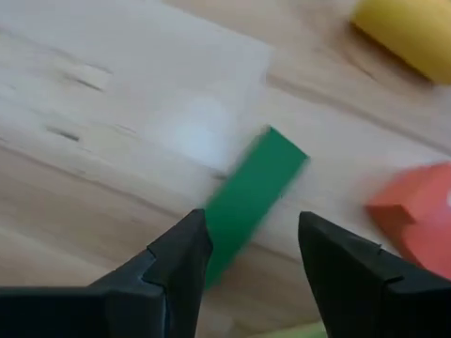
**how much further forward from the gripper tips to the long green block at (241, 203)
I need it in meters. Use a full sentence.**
Along the tool axis, the long green block at (241, 203) sits beyond the tool tip by 0.021 m.

